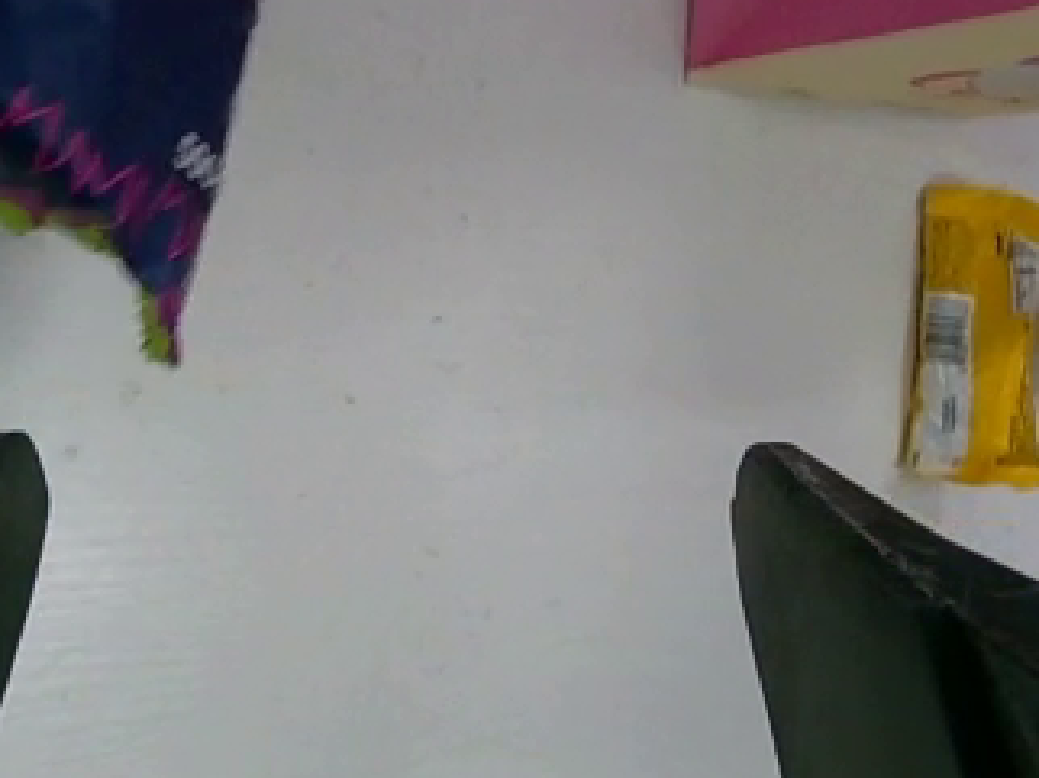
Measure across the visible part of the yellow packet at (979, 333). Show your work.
True size ≈ 12.7 cm
Opposite edges: (973, 481), (985, 187)
Size in the image = √((985 - 973)² + (481 - 187)²) = 294 px
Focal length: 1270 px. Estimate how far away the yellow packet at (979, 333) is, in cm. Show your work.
Depth = focal length × true size / size in the image = 1270 × 12.7 / 294 = 54.9 cm
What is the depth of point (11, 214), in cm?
21.9
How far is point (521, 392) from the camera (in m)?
0.391
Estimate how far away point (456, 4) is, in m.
0.359
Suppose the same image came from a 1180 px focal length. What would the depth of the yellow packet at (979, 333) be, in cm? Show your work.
Depth = focal length × true size / size in the image = 1180 × 12.7 / 294 = 51.0 cm
